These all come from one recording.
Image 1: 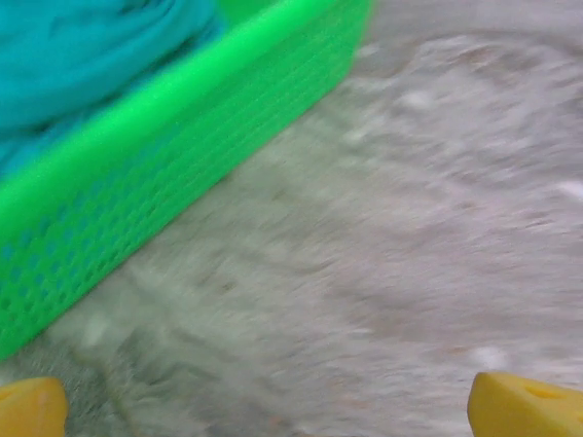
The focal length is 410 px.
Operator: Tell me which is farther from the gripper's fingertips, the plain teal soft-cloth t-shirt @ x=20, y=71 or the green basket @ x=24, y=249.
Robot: plain teal soft-cloth t-shirt
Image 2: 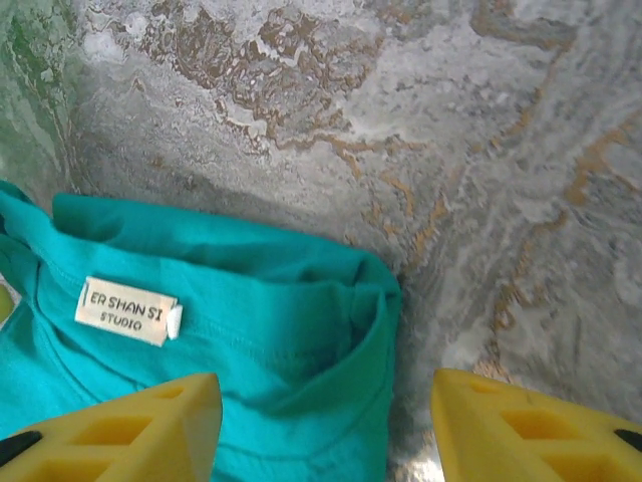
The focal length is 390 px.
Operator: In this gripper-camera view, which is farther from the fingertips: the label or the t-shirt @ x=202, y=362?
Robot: label
